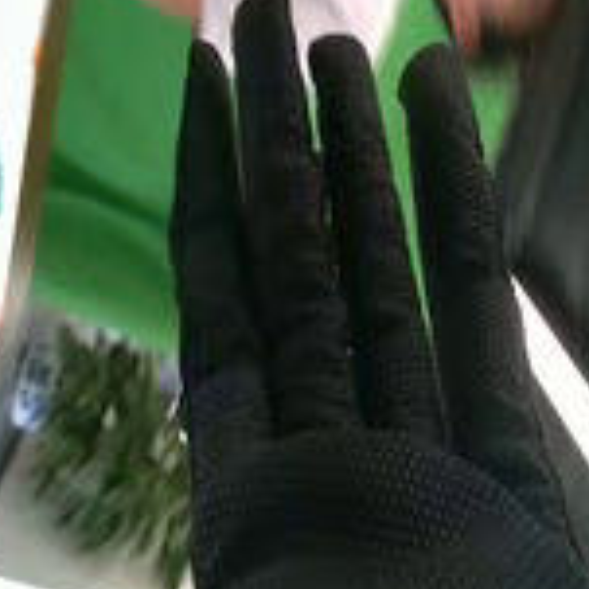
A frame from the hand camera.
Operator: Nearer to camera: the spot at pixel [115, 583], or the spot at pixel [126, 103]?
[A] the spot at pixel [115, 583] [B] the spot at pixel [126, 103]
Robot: B
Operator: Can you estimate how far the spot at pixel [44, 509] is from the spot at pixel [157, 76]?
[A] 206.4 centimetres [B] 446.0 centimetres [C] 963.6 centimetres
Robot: A
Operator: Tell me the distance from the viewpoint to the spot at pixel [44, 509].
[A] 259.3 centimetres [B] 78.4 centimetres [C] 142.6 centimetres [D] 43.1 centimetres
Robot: A
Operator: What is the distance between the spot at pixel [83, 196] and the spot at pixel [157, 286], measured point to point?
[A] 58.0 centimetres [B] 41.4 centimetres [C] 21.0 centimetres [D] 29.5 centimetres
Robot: C
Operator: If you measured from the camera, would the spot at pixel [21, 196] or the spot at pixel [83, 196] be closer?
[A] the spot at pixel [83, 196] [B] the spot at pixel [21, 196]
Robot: B
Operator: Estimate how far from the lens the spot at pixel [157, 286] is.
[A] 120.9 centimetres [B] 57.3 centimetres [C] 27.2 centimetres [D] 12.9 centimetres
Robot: A
